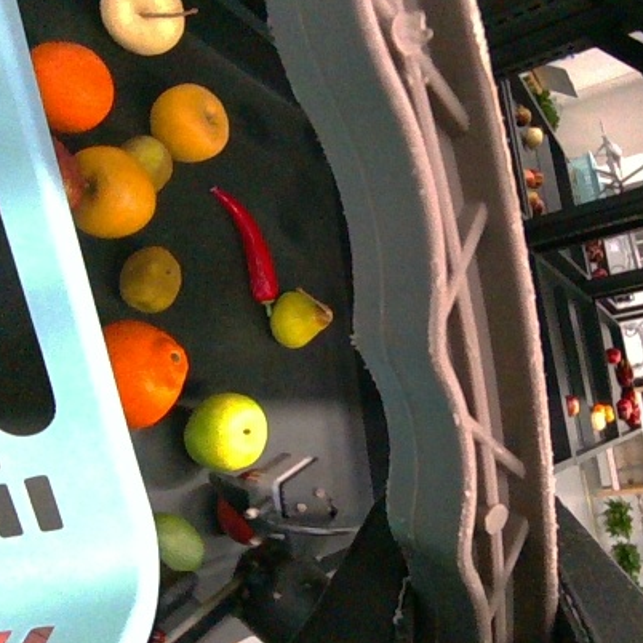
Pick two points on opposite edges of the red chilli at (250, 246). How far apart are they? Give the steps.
Physical span ~ 13.8 cm
Endpoints: (229, 194), (272, 301)
Apparent span = sqrt((272 - 229)**2 + (301 - 194)**2) = 115 px
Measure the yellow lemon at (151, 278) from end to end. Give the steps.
Physical span ~ 6.3 cm
Endpoints: (151, 247), (151, 312)
Apparent span = 312 - 247 = 65 px
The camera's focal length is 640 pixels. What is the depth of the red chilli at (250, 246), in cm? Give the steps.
Distance = focal length * physical span / apparent span = 640 * 13.8 / 115 = 76.8 cm
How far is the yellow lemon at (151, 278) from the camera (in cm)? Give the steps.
Distance = focal length * physical span / apparent span = 640 * 6.3 / 65 = 62.0 cm
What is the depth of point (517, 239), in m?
0.067
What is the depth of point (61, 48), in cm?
54.1
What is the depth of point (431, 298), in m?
0.063
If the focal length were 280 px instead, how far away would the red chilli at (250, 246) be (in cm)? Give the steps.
Distance = focal length * physical span / apparent span = 280 * 13.8 / 115 = 33.6 cm
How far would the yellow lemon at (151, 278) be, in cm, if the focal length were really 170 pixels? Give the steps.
Distance = focal length * physical span / apparent span = 170 * 6.3 / 65 = 16.5 cm
